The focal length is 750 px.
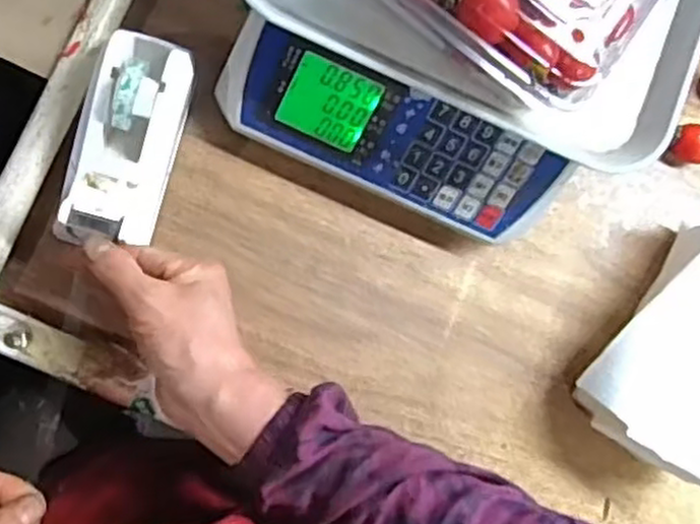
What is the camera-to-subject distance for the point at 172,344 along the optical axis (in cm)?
39.3

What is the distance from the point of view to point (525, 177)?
19.64 inches

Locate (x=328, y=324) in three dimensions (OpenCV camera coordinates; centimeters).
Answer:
(-1.7, 4.2, 52.9)

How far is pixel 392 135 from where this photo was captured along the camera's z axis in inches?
19.22

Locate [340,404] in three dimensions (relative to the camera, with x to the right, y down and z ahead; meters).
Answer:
(-0.007, 0.077, 0.421)

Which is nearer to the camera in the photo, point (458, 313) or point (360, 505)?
point (360, 505)

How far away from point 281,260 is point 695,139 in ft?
1.061

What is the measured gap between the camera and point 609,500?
1.885ft

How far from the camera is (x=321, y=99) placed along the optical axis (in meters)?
0.478

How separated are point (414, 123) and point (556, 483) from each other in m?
0.278

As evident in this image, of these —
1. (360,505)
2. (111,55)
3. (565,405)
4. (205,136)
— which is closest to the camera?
(360,505)

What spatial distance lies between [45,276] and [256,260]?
0.141m

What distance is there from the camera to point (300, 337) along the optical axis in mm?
525

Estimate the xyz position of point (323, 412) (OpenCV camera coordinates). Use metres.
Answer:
(-0.015, 0.073, 0.379)

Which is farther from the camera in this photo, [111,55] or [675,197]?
[675,197]

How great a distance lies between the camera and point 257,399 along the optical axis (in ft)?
1.296

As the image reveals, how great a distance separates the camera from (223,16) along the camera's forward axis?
538mm

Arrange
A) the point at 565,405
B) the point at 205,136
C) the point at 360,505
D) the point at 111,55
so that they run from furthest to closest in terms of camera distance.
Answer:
the point at 565,405 > the point at 205,136 > the point at 111,55 > the point at 360,505

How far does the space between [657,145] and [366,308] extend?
0.213m

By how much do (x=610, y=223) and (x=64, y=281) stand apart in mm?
397

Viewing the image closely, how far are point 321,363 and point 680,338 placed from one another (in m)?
0.241

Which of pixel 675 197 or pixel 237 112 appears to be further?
pixel 675 197

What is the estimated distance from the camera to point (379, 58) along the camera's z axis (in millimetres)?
443
